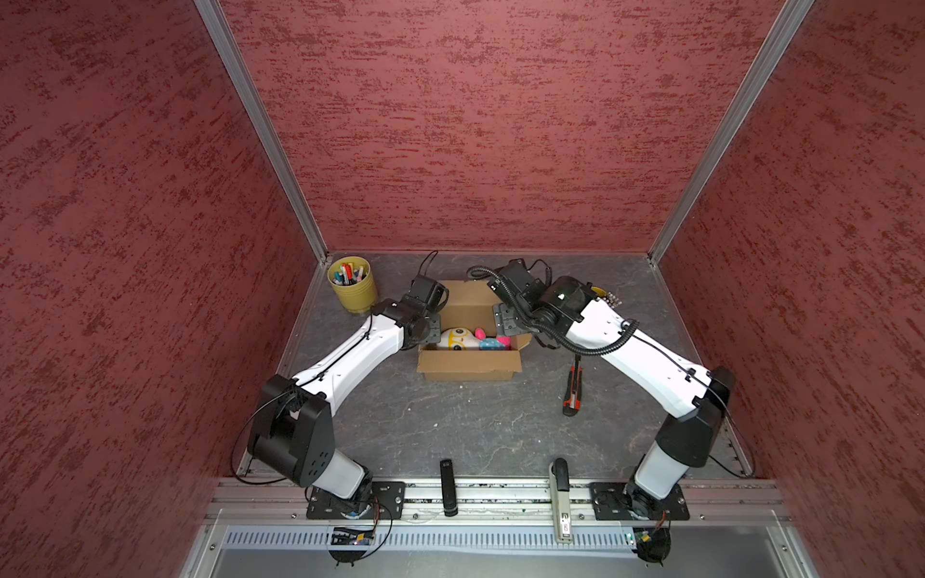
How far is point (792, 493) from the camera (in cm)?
73.9
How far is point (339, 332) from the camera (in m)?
1.036
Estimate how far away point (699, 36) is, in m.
0.758
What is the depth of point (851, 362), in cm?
62.4
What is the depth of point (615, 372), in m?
0.956
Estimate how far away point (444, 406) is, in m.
0.893
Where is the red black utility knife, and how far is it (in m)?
(573, 400), 0.893 m
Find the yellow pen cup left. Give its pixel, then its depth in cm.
(351, 277), 100.7 cm
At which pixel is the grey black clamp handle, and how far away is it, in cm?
(559, 478), 74.3 cm
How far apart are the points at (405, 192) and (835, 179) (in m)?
0.980
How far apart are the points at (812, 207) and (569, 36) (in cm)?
60.6
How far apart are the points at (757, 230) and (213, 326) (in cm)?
125.5
